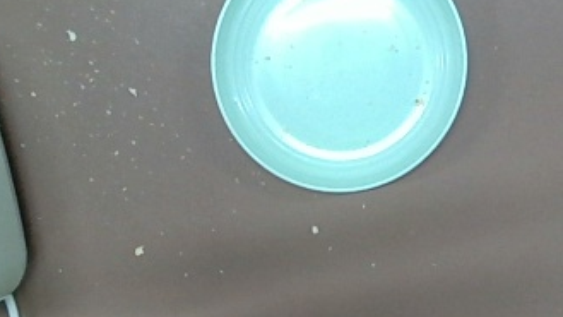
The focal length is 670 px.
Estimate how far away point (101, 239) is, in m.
0.564
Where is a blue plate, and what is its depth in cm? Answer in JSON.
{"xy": [339, 45], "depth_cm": 52.9}
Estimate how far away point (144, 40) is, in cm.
53.4
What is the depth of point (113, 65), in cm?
53.8
